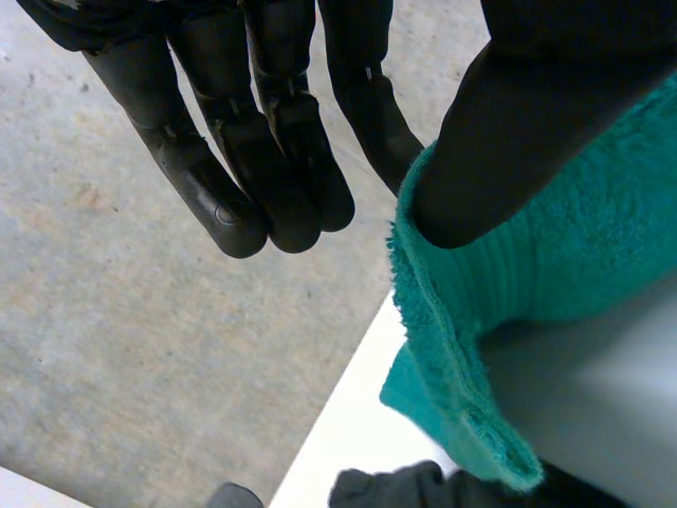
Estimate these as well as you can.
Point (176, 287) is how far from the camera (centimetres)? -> approx. 54 centimetres
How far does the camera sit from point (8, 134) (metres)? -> approx. 0.48 metres
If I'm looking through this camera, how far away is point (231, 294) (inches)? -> approx. 22 inches
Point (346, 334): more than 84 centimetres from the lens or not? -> no
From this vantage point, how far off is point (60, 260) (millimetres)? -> approx. 496 millimetres
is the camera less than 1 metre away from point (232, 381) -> yes
